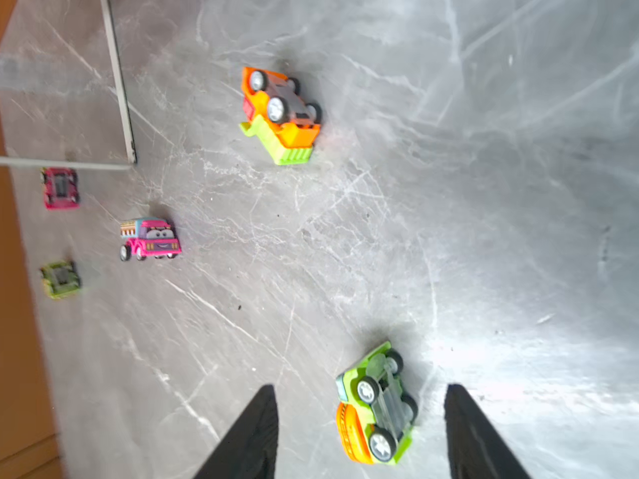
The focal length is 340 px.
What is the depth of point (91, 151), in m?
0.375
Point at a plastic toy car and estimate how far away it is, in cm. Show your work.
Position in the image: (377, 412)
Edges: (336, 420), (410, 396)
Size in pixels = sqrt((410 - 336)^2 + (420 - 396)^2) = 78 px
Actual size: about 3.9 cm
Distance from the camera = focal length * actual size / size in pixels = 340 * 3.9 / 78 = 17.0 cm
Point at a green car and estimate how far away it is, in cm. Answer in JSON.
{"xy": [59, 278], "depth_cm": 41.6}
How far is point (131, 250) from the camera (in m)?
0.280
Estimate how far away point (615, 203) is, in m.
0.123
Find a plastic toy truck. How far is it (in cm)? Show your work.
Position in the image: (150, 238)
Edges: (124, 240), (175, 236)
Size in pixels = sqrt((175 - 124)^2 + (240 - 236)^2) = 51 px
Actual size: about 4.1 cm
Distance from the camera = focal length * actual size / size in pixels = 340 * 4.1 / 51 = 27.3 cm
